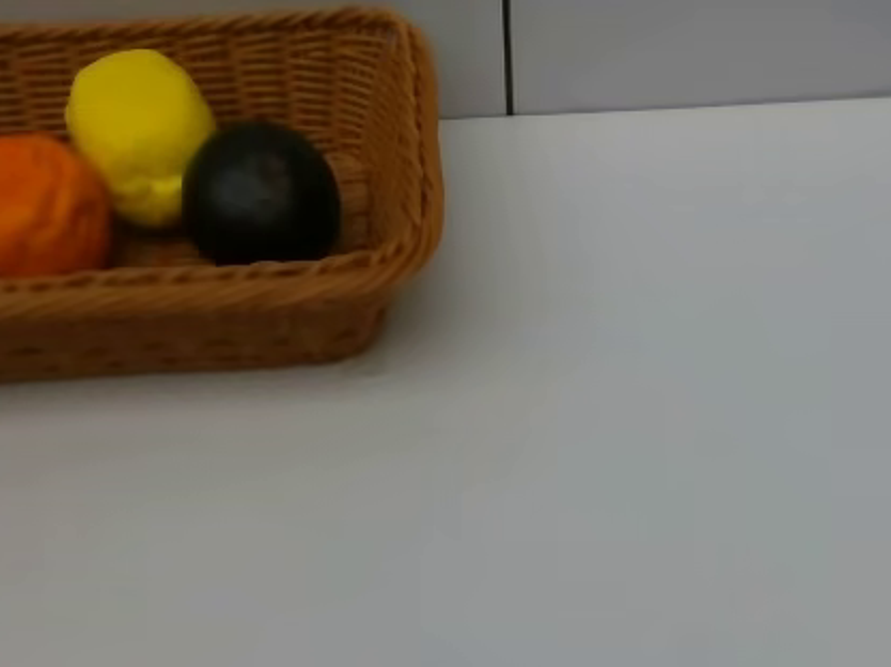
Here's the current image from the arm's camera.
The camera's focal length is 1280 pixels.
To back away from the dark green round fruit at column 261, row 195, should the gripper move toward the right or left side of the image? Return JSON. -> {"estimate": "right"}
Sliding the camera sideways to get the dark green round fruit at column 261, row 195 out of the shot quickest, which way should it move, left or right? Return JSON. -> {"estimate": "right"}
